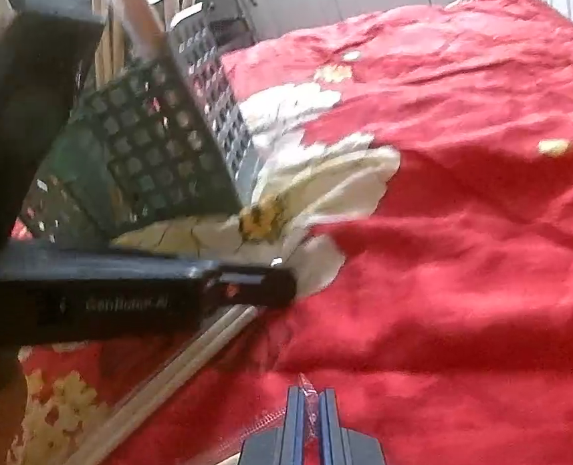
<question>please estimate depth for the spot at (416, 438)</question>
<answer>The depth is 0.112 meters.</answer>
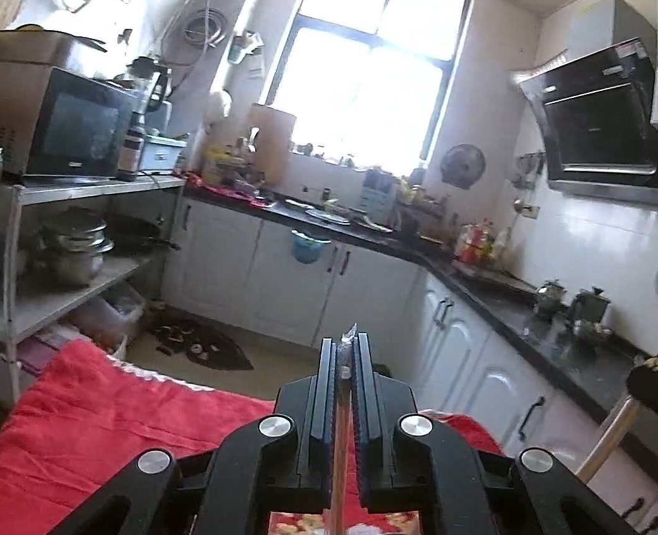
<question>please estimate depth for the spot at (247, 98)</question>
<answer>The depth is 2.196 meters.</answer>
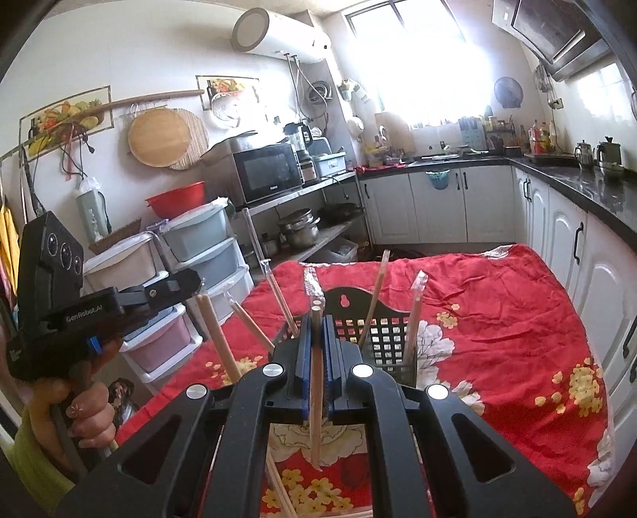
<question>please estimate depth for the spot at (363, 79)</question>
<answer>The depth is 1.942 meters.</answer>
